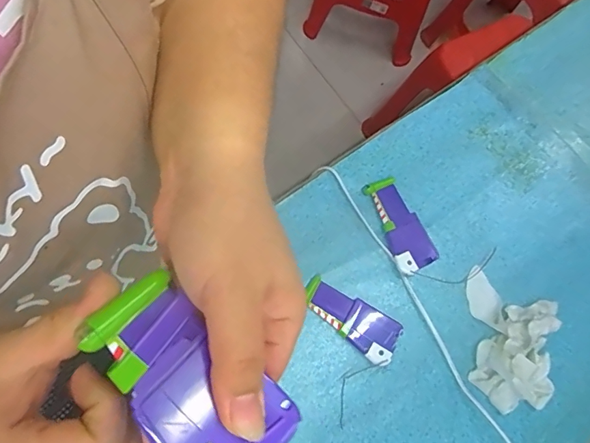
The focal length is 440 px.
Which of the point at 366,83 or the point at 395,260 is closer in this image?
the point at 395,260

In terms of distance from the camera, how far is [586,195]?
571 millimetres

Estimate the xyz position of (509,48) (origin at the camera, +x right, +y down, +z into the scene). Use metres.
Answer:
(0.305, -0.245, 0.627)

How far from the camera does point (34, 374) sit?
18.4 cm

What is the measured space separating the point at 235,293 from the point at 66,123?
97 mm

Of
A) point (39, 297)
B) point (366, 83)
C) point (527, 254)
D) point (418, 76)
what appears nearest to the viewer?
point (39, 297)

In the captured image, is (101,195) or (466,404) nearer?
(101,195)

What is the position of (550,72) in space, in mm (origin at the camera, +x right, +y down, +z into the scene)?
(360, -211, 625)

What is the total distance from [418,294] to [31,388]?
425 mm

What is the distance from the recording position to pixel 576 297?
0.541 metres

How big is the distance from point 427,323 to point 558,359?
162mm

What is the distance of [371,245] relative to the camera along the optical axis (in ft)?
1.754

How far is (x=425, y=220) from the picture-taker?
549 mm

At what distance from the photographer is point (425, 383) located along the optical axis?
1.631ft

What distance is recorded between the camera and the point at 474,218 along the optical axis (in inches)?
21.90

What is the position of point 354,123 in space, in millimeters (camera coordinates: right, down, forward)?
(190, -315, 1420)

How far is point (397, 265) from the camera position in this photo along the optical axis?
0.523 metres

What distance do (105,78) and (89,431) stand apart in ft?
0.466

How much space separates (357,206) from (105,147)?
0.381 meters

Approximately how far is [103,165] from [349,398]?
15.13 inches

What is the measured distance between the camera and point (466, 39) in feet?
3.233

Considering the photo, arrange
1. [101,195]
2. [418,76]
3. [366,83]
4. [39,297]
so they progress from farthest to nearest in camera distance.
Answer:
1. [366,83]
2. [418,76]
3. [39,297]
4. [101,195]

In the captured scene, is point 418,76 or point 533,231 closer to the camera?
point 533,231
